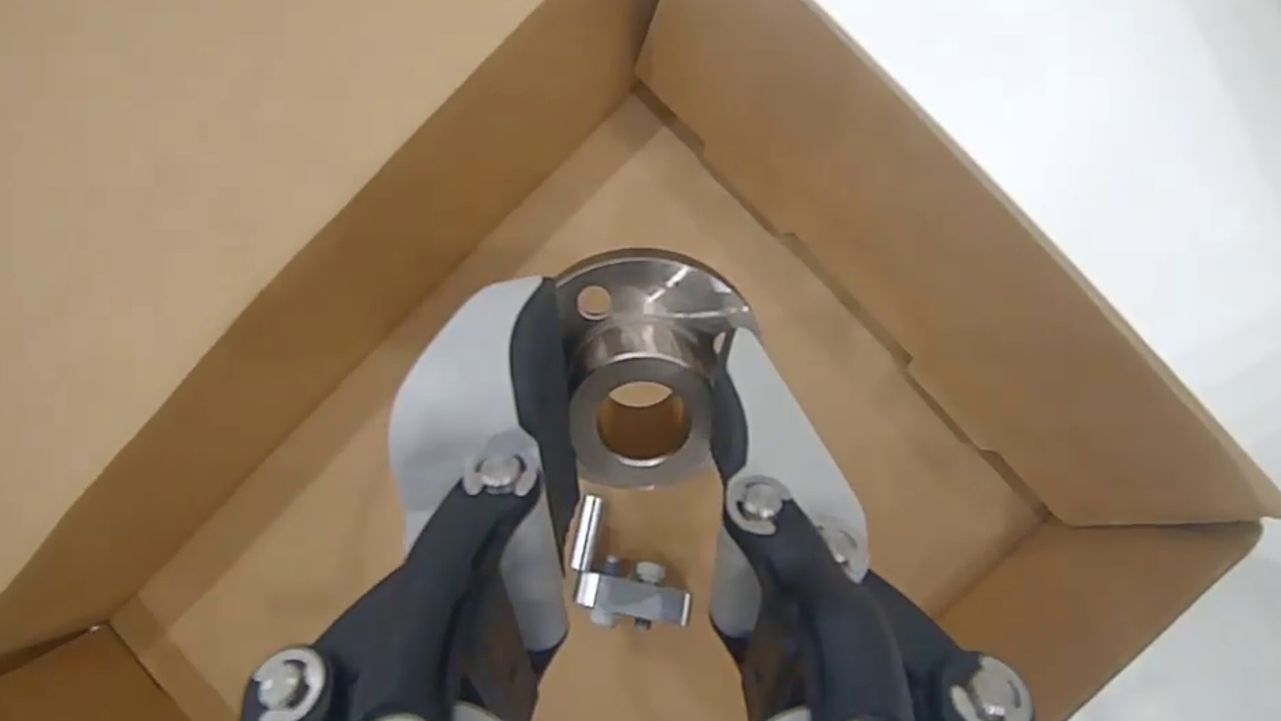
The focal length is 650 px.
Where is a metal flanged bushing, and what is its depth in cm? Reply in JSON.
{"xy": [649, 321], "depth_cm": 13.5}
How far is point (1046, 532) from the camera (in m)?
0.21
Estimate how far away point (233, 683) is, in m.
0.24
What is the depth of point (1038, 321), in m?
0.16
